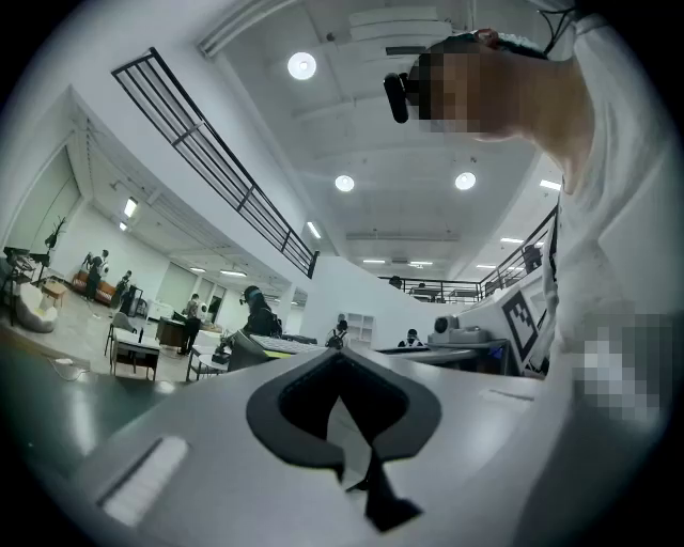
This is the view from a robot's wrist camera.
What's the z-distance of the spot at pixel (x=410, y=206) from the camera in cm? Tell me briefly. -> Around 535cm.
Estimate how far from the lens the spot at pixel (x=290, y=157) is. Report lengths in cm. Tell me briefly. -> It's about 390cm away.
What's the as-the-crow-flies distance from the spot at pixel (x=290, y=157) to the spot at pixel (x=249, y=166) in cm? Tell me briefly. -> approx 152cm
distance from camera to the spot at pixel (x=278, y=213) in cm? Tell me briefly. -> Around 380cm.
